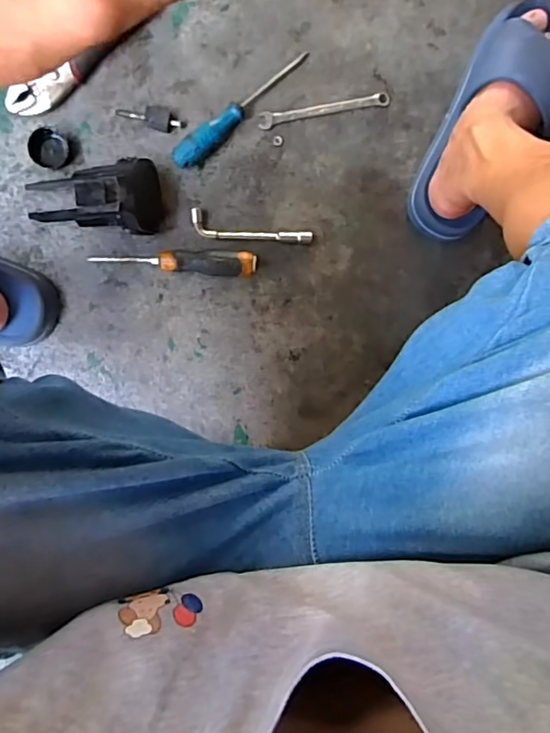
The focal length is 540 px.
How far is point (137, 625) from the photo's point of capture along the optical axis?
0.953 feet

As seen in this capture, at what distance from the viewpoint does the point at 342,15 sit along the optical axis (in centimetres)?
63.3

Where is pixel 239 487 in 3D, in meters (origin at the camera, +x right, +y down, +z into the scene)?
(-0.024, 0.081, 0.364)

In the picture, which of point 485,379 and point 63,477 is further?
point 485,379

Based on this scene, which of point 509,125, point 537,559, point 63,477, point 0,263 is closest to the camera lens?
point 63,477

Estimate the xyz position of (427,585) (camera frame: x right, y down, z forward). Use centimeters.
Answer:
(8.4, 12.1, 30.0)

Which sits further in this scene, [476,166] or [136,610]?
[476,166]

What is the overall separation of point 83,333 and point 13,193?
180 millimetres

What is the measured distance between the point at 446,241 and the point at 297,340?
0.712 ft

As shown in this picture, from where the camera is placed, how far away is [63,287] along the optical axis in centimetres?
65.2

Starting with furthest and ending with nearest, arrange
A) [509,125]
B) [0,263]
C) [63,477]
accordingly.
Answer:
[0,263] → [509,125] → [63,477]

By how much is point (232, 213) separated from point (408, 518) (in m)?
0.43

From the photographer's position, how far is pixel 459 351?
1.154 ft

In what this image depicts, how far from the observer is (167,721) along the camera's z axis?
0.833ft

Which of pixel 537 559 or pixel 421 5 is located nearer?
pixel 537 559

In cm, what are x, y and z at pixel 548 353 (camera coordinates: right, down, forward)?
(14.4, -0.7, 28.5)

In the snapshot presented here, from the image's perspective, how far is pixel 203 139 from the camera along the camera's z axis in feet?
2.02

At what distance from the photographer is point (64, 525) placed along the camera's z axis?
0.29m

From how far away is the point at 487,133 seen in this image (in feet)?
1.76

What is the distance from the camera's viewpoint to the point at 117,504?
0.30m

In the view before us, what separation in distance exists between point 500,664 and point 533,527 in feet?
0.36

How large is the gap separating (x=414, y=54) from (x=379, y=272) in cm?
25.5

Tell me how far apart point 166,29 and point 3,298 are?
359mm
